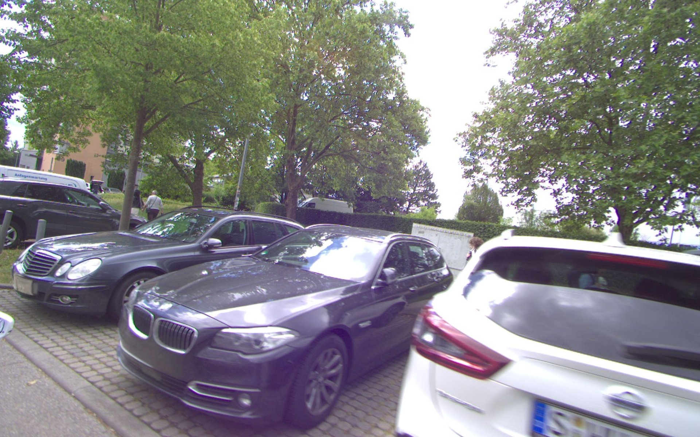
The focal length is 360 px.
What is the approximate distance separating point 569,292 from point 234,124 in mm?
7644

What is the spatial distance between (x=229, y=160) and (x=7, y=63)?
27.9 meters

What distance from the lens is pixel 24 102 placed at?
20.4 meters

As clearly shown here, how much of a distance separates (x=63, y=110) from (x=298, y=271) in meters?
24.4

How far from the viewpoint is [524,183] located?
13.3 metres

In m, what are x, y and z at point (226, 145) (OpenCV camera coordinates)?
(-11.49, -7.36, 33.11)

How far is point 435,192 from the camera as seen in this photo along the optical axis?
52.5 m

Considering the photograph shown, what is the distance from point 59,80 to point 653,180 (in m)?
13.9

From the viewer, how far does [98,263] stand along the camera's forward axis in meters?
3.94

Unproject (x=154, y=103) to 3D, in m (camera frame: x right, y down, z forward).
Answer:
(-3.67, -2.24, 6.72)

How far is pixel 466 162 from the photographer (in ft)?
55.0

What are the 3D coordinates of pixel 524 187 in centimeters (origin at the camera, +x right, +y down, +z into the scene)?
(635, -146, 1326)

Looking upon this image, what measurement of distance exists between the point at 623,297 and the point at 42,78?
8.82m

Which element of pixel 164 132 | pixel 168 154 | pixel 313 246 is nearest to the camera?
pixel 313 246

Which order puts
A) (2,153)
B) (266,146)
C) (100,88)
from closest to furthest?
(100,88) < (266,146) < (2,153)

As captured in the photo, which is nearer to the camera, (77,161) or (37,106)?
(37,106)

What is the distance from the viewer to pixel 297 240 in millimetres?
4535

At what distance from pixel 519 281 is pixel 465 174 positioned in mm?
16322

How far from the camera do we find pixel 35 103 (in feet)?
67.7

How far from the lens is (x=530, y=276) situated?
1.67m

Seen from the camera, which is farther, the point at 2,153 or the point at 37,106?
the point at 2,153

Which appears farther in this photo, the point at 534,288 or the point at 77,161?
the point at 77,161

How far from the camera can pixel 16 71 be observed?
6404mm
